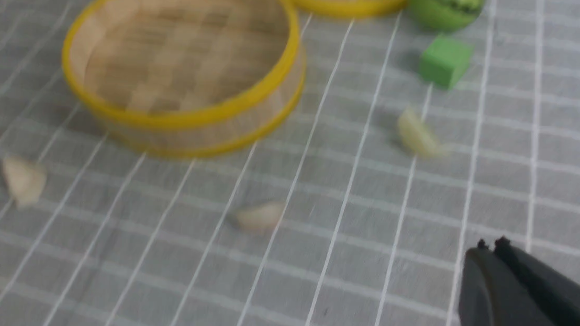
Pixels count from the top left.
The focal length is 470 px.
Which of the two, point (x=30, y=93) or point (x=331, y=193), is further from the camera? point (x=30, y=93)
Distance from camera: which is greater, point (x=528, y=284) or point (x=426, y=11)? point (x=426, y=11)
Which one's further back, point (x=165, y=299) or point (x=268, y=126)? point (x=268, y=126)
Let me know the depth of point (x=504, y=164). around 41.2 centimetres
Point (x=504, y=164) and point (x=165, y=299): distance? around 30.7 centimetres
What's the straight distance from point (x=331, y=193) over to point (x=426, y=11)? around 21.5 centimetres
